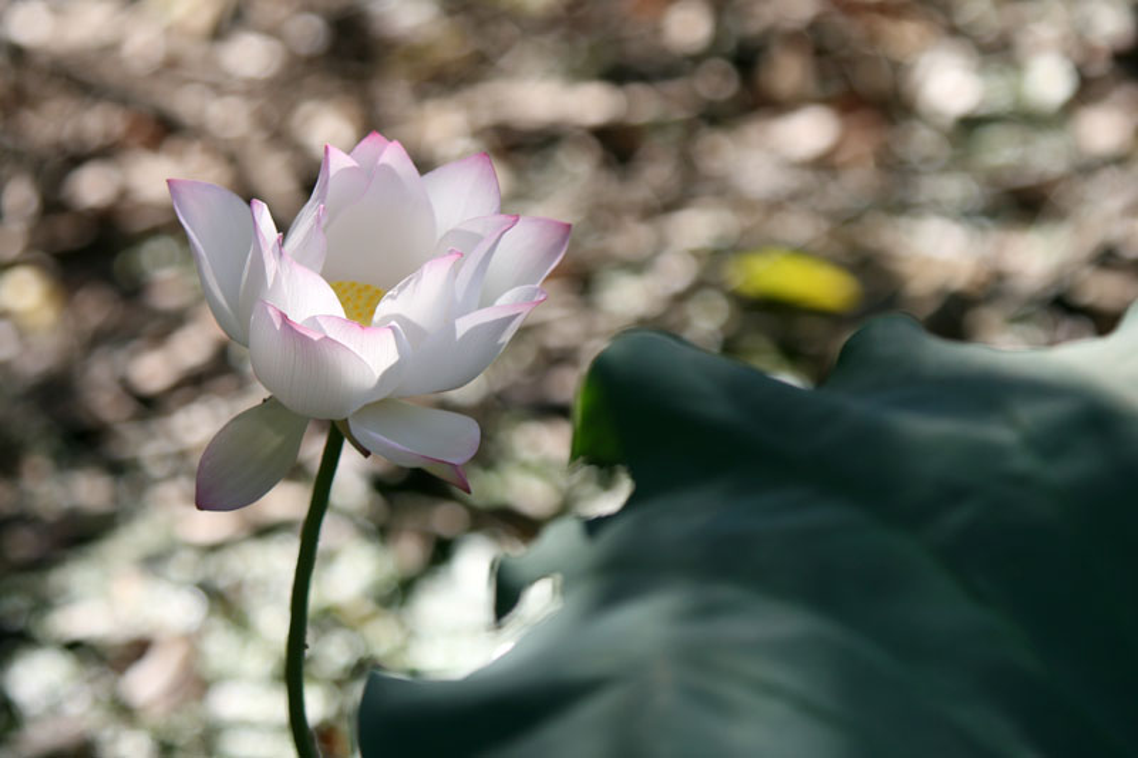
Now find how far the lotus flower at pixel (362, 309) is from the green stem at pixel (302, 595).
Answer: approx. 0.146 m
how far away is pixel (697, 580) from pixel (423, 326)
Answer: approx. 0.169 m
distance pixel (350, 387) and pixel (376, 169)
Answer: approx. 0.126 m
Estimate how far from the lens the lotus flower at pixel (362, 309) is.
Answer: approx. 0.904 m
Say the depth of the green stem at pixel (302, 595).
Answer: approx. 0.849 m
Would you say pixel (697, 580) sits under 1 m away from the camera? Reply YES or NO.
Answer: YES
